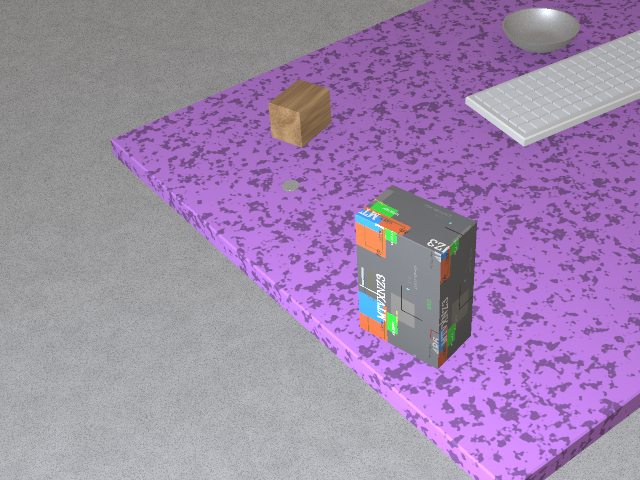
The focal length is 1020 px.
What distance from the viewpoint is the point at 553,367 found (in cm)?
106.0

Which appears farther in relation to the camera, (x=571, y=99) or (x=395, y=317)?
(x=571, y=99)

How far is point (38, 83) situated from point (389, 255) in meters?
2.608

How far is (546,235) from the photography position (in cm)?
122.1

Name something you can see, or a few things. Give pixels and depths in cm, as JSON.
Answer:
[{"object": "box", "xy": [415, 274], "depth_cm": 100.5}]

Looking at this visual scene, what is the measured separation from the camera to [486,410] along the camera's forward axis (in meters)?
1.021

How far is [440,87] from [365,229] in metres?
0.530

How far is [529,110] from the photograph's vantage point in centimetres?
140.0

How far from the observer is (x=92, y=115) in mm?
3198

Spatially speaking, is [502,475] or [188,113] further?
[188,113]

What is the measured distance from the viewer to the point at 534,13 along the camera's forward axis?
1591 mm

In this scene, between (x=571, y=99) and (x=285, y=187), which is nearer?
(x=285, y=187)

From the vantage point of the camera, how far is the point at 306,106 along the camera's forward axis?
4.476 ft

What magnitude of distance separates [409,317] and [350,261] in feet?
0.570

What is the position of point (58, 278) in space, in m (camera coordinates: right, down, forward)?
(-0.669, 0.098, 2.613)

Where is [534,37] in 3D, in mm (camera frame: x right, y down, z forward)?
(331, -312, 1575)

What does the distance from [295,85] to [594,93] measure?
0.416 metres

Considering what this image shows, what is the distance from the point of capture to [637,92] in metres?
1.424
